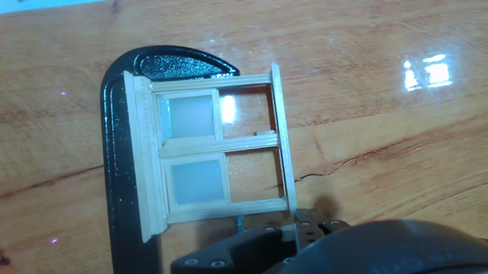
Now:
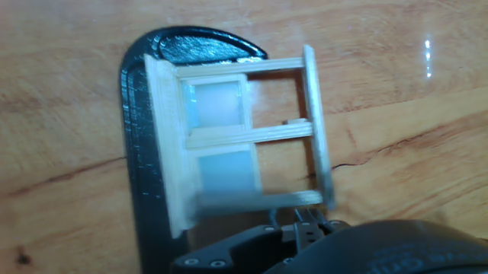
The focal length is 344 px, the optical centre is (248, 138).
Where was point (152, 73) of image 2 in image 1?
[130, 87]
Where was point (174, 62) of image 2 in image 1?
[151, 77]
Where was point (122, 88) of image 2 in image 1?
[104, 102]
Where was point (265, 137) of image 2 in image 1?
[235, 147]
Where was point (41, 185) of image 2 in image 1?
[25, 191]
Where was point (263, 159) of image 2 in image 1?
[234, 168]
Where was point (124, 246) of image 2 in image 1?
[101, 250]
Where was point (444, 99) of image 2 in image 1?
[409, 114]
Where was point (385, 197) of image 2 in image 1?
[353, 207]
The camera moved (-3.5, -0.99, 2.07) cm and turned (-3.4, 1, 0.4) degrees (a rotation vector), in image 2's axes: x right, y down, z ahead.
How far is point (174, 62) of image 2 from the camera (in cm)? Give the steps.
In image 1: (151, 77)
Lens distortion: small
Without the rotation = (151, 77) rotated by (3.4, -1, -0.4) degrees = (143, 56)
Disparity in x = 143 − 174 = -31 px
Pixels from centre = 143 − 248 = -105 px
Depth = (focal length × move right − pixels from centre × move ahead) ÷ disparity = (344 × (-3.5) − (-105) × 2.07) ÷ (-31) = (-1204 − (-217.35)) ÷ (-31) = -986.65 ÷ (-31) = 31.8 cm
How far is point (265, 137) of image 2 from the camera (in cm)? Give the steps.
In image 1: (235, 147)
Lens distortion: small
Without the rotation = (235, 147) rotated by (3.4, -1, -0.4) degrees = (229, 127)
Disparity in x = 229 − 265 = -36 px
Pixels from centre = 229 − 248 = -19 px
Depth = (focal length × move right − pixels from centre × move ahead) ÷ disparity = (344 × (-3.5) − (-19) × 2.07) ÷ (-36) = (-1204 − (-39.33)) ÷ (-36) = -1164.67 ÷ (-36) = 32.4 cm
